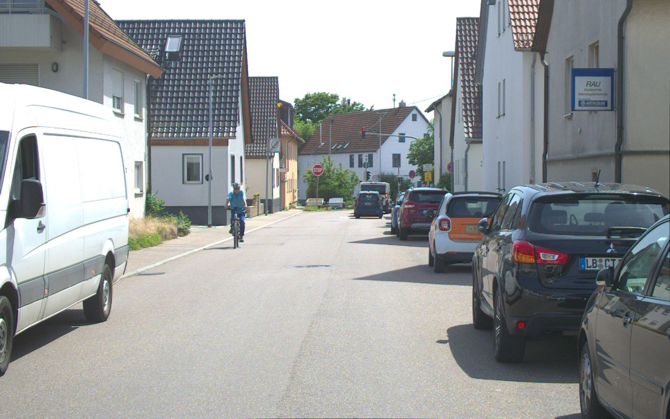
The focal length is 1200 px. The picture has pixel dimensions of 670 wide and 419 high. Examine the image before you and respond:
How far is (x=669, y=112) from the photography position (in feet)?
70.5

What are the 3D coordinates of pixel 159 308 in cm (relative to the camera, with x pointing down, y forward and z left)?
(137, 1603, 231)

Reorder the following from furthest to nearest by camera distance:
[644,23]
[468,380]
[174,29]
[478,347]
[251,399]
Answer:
[174,29], [644,23], [478,347], [468,380], [251,399]

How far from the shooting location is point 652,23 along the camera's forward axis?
2147cm

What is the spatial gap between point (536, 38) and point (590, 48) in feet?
30.7

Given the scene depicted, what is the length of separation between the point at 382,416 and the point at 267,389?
1325mm

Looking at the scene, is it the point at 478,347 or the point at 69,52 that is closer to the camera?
the point at 478,347

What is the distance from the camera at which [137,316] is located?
14901 millimetres

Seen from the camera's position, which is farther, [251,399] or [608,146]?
[608,146]

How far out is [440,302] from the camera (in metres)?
16.6

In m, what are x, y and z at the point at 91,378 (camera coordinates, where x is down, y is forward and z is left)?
(1.42, 9.90, 1.99)

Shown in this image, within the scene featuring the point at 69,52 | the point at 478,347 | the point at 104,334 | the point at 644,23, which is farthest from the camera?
the point at 69,52

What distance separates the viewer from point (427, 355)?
11170mm

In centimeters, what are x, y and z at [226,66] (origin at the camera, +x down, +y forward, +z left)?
(-642, 5578, 493)

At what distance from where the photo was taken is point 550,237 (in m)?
10.1

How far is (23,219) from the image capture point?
10.2 metres

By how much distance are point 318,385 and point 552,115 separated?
1083 inches

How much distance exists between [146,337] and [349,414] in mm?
5057

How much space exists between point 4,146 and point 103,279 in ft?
10.9

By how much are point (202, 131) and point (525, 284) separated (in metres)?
44.2

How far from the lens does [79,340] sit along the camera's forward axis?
12681mm

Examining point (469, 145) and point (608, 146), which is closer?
point (608, 146)

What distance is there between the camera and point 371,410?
27.7 ft
